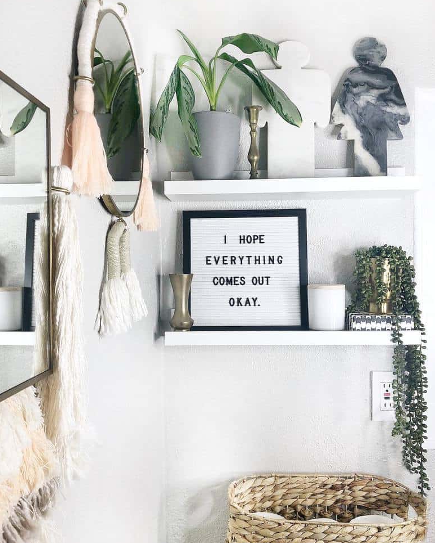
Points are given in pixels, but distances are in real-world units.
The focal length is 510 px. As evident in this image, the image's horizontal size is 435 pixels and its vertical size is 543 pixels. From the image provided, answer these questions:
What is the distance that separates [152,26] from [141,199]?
2.12 feet

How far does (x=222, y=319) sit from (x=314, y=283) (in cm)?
29

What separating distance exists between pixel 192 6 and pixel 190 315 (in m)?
0.91

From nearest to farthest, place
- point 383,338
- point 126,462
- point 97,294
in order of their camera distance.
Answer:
point 97,294, point 126,462, point 383,338

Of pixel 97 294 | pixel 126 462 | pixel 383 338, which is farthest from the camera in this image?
pixel 383 338

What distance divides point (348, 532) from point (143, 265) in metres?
0.78

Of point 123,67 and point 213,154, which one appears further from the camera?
point 213,154

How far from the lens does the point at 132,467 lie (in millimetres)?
1122

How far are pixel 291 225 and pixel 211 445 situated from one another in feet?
2.26

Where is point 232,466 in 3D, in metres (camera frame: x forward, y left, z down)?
(1.50, -0.04, 0.57)

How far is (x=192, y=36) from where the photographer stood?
4.94 ft

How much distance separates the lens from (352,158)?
1.45m

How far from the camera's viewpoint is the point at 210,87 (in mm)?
1373

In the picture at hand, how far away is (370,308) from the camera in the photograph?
137 centimetres

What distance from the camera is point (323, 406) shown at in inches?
58.1

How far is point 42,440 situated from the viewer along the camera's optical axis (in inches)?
22.5

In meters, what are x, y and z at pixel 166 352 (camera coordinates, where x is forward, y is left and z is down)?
(1.52, 0.15, 0.24)

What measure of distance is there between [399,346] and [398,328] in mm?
86

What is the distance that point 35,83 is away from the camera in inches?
23.8

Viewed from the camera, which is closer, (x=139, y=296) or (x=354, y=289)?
(x=139, y=296)

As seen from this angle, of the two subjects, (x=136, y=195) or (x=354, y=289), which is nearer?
(x=136, y=195)

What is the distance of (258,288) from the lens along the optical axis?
146 centimetres

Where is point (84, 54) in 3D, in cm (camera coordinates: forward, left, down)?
(73, 19, -31)
